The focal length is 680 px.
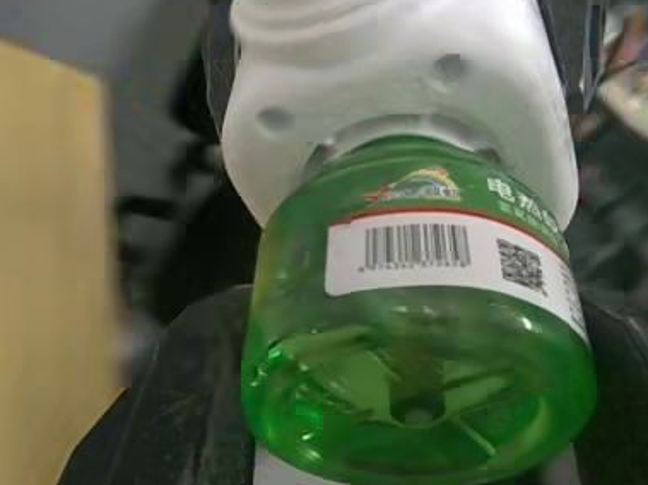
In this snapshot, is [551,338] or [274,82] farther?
[274,82]

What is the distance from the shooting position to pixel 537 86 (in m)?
0.09

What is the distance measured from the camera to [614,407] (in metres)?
0.07

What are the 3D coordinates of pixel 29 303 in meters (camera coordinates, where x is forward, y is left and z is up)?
(0.365, 0.158, -0.033)

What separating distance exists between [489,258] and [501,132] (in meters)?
0.03

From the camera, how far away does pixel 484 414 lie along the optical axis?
0.252 ft

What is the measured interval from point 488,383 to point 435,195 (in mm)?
22

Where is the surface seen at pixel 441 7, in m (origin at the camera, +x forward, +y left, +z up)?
(0.087, -0.015, 0.030)

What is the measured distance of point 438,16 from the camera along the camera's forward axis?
8.6 cm

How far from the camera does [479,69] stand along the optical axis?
0.09 m

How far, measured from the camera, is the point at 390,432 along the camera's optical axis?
8.0cm

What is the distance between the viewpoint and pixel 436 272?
67mm

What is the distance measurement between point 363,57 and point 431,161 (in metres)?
0.02

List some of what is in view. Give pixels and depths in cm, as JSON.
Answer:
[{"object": "green bottle", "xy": [416, 356], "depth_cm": 6.8}]

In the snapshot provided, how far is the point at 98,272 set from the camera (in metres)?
0.41

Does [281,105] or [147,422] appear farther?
[281,105]
